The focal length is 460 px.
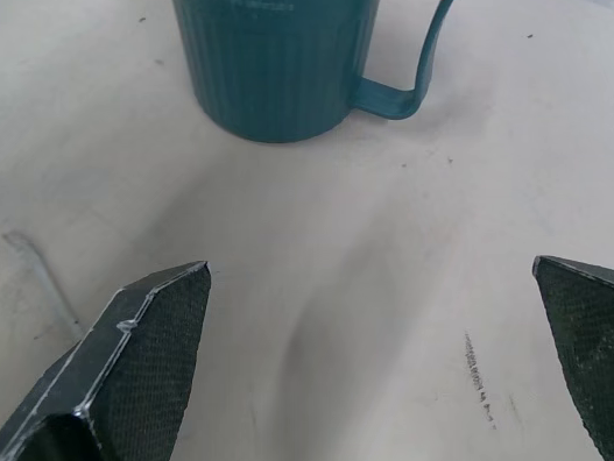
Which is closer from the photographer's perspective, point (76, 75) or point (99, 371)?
point (99, 371)

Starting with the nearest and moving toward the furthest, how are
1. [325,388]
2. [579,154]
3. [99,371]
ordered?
[99,371] < [325,388] < [579,154]

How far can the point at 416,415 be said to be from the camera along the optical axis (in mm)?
126

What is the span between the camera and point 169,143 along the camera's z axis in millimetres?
171

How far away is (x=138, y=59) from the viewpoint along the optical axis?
19.4 cm

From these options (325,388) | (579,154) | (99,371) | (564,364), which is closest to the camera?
(99,371)

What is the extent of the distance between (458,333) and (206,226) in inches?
3.42

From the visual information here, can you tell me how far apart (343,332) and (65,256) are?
0.294ft

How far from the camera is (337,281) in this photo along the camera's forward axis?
0.145 metres

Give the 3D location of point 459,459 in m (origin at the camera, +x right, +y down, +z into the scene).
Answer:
(0.041, 0.061, 0.120)

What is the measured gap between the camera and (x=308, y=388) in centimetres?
12.8

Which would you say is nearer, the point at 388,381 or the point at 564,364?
the point at 564,364

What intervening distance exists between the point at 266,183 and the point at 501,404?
0.102 m

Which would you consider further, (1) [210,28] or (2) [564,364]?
(1) [210,28]

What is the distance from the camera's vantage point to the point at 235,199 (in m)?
0.159

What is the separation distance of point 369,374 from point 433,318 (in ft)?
0.089

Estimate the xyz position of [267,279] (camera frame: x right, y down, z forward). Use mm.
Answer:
(-12, 15, 144)

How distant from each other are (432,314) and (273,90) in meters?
0.091

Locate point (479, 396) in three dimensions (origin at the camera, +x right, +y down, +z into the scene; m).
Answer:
(0.049, 0.047, 0.129)

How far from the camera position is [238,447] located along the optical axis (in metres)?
0.120

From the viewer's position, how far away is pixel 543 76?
0.668 ft

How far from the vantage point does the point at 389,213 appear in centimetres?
15.9

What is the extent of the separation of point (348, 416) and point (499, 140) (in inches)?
4.80
